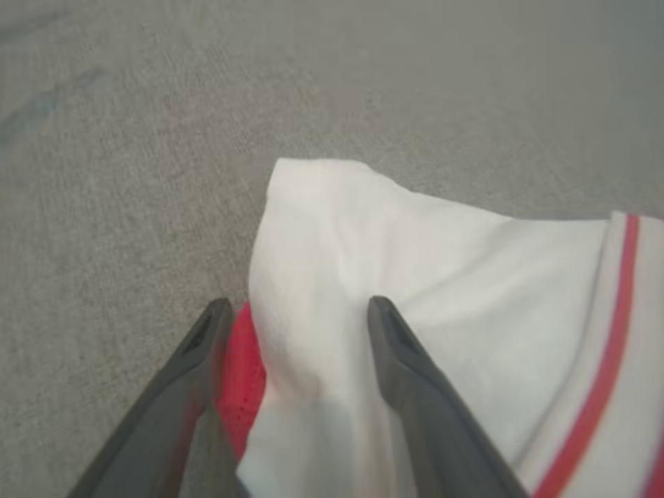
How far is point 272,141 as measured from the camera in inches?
6.16

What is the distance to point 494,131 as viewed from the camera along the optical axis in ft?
0.664

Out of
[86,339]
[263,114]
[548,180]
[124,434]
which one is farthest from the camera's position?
[548,180]

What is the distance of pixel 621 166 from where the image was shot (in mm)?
225

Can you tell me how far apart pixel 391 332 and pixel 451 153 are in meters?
0.119

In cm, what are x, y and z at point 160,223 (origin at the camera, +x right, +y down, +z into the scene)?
(-6.7, -1.0, 12.9)

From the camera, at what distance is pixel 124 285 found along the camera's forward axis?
0.117 metres

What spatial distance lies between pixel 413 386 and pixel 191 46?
0.191 m

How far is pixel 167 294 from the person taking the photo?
4.67 inches

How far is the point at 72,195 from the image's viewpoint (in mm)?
126

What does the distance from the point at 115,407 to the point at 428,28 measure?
275mm

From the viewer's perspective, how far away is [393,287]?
0.128 metres

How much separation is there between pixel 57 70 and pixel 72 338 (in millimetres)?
133

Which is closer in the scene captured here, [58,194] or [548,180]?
[58,194]

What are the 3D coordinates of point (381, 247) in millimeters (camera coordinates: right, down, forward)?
(19, 0, 135)

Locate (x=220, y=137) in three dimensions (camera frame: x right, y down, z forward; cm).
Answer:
(-5.0, -5.0, 15.1)

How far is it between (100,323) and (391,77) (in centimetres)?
18.9

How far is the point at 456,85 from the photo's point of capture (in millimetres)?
213

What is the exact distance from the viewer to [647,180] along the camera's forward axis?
22.6 cm

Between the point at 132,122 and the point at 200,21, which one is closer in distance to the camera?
the point at 132,122

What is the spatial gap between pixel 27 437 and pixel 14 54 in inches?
6.97

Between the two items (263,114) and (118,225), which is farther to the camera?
(263,114)

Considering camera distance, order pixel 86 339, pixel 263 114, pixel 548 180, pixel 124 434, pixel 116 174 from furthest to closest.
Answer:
1. pixel 548 180
2. pixel 263 114
3. pixel 116 174
4. pixel 86 339
5. pixel 124 434
